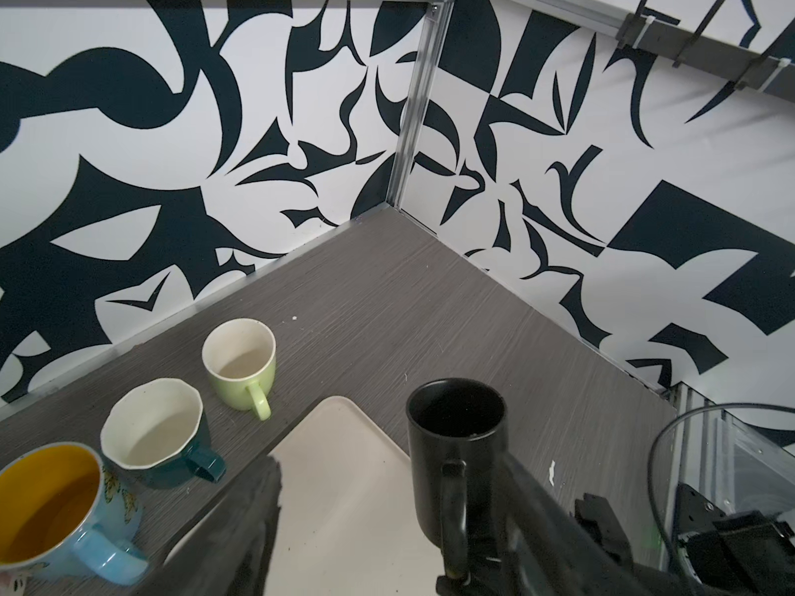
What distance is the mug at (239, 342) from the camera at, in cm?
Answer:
44.5
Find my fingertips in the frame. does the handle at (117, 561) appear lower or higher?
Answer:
Lower.
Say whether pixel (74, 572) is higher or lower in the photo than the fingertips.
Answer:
Lower.
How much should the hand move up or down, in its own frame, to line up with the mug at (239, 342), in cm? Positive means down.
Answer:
17.5
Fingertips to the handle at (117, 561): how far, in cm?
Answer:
32.1
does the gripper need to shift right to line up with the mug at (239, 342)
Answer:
No.
